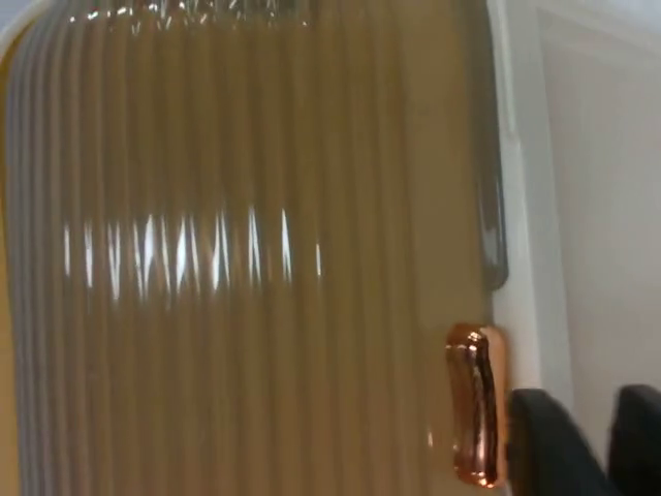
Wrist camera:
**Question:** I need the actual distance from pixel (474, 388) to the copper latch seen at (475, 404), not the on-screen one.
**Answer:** 0.5 centimeters

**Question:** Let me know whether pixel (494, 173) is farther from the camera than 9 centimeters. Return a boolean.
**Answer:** true

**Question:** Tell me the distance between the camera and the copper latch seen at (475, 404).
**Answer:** 18.0 centimeters

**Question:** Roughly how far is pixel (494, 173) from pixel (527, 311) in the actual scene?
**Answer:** 4.3 centimeters

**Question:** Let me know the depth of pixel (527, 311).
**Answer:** 19.2 centimeters

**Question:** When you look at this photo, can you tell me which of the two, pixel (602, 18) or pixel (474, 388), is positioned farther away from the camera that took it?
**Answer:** pixel (602, 18)

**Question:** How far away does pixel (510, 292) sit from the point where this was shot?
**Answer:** 19.2 centimeters

